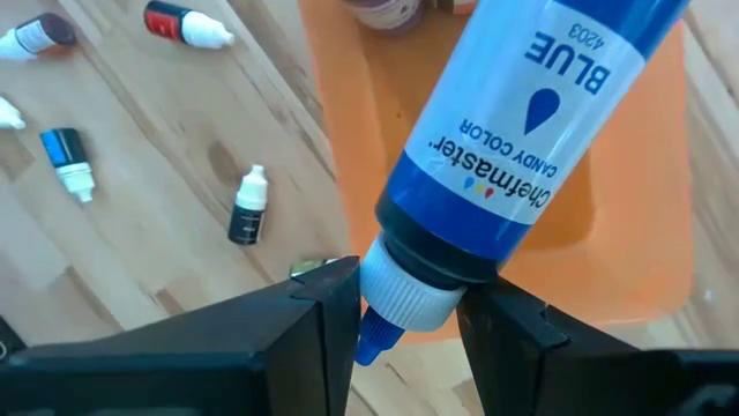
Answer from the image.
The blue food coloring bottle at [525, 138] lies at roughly 6.7 centimetres from the camera.
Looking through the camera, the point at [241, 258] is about 24.9 centimetres away.
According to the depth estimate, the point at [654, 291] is 20.2 centimetres from the camera.
